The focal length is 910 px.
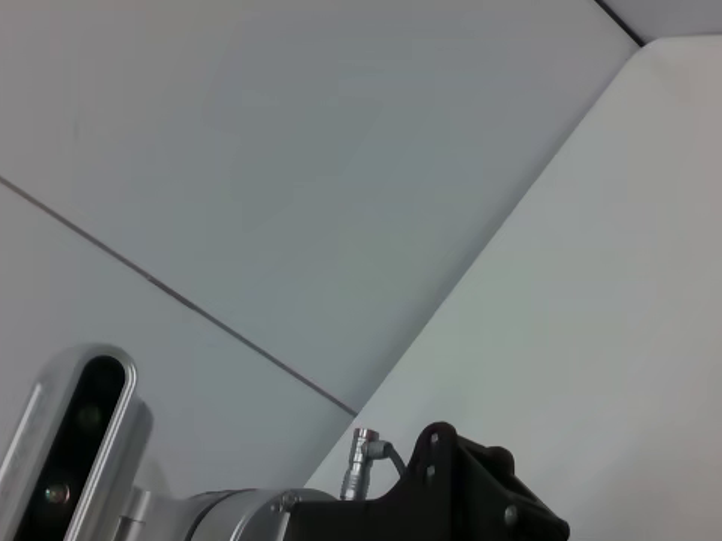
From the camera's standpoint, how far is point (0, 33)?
0.638 m

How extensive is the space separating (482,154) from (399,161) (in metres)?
0.073

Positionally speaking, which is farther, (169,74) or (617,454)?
(169,74)

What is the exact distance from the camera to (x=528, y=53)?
0.760 m

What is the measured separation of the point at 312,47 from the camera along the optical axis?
70.6 centimetres

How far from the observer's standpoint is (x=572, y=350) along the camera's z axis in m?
0.597

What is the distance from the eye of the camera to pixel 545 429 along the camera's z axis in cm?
58.0

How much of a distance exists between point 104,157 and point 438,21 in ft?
0.925

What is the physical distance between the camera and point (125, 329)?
0.713 metres

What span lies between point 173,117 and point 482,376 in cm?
30.1

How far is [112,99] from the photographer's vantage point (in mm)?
670

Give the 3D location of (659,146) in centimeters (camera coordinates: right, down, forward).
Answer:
(21.2, -8.8, 65.5)

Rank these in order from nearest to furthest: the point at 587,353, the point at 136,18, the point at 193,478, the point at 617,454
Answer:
the point at 617,454
the point at 587,353
the point at 136,18
the point at 193,478

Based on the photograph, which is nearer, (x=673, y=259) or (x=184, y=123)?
(x=673, y=259)

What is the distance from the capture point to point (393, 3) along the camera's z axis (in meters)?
0.717

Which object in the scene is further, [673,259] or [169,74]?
[169,74]

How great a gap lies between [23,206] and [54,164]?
39 millimetres

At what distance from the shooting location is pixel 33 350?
27.37 inches

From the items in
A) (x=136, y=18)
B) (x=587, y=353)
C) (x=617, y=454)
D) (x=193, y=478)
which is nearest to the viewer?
(x=617, y=454)

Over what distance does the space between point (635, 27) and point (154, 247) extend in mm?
430

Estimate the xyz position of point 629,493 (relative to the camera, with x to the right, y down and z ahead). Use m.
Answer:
(0.142, 0.118, 0.485)

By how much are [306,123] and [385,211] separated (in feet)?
0.327

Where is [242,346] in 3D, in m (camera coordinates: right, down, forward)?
(-0.097, 0.062, 0.745)
